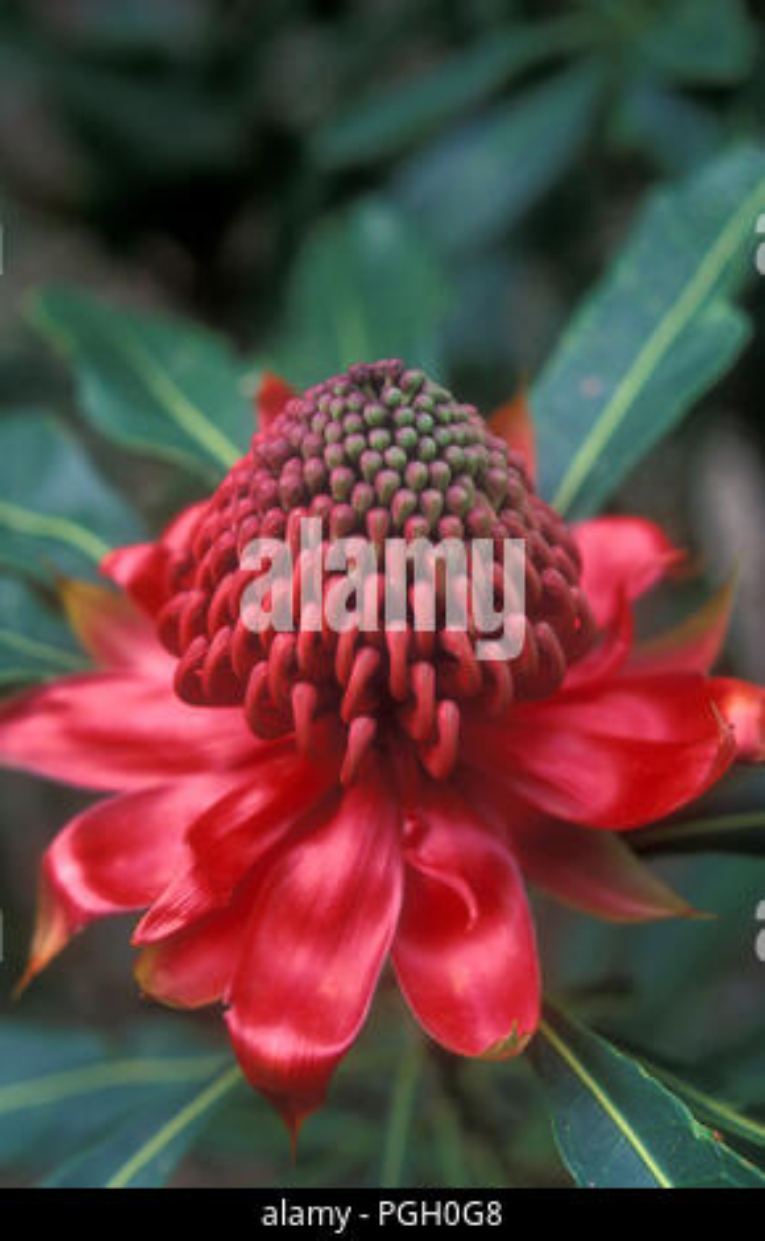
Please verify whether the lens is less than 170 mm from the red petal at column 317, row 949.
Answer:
no
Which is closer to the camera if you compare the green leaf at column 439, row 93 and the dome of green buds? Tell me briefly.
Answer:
The dome of green buds is closer.
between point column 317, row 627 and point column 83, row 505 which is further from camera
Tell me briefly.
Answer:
Point column 83, row 505 is farther.
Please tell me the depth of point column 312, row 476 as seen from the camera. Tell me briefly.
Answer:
The depth is 338 mm.
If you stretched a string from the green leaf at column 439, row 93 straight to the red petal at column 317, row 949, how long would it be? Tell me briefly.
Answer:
About 295 mm.
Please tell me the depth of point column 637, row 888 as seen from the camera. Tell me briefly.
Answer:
Close to 346 mm.
